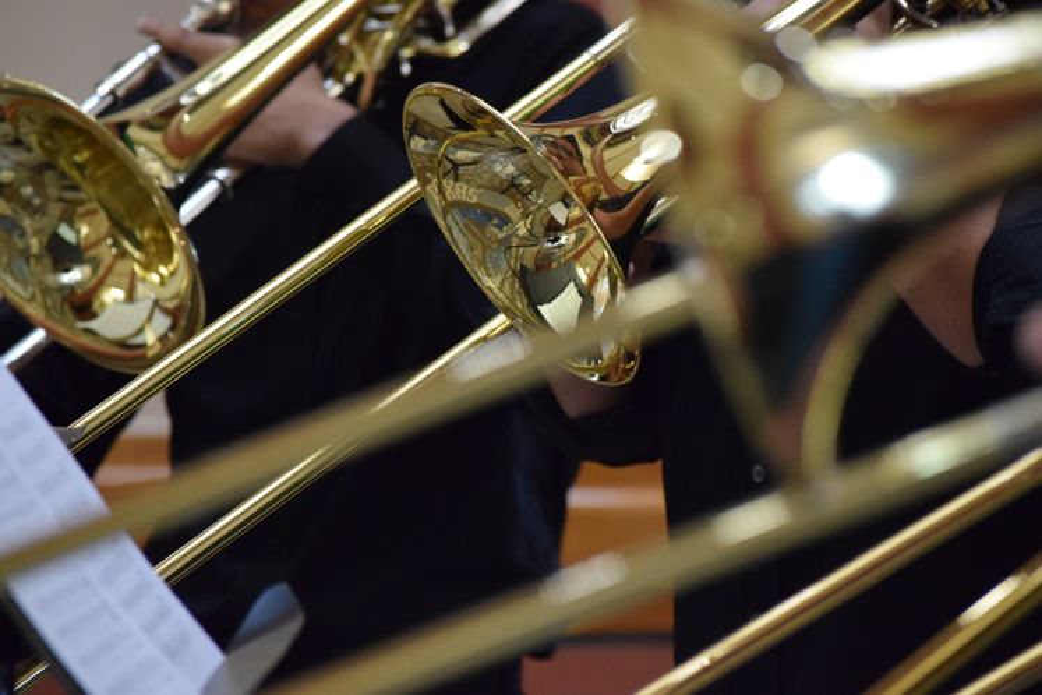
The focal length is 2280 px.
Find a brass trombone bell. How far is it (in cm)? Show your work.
Pixel: (540, 208)
Endpoints: (440, 85), (638, 362)
Apparent size = sqrt((638 - 440)**2 + (362 - 85)**2) = 340 px
Actual size ~ 21.0 cm
Distance = focal length * actual size / apparent size = 2280 * 21.0 / 340 = 140.8 cm
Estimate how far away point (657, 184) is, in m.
1.342
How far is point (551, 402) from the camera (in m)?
1.659
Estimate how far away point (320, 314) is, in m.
1.942
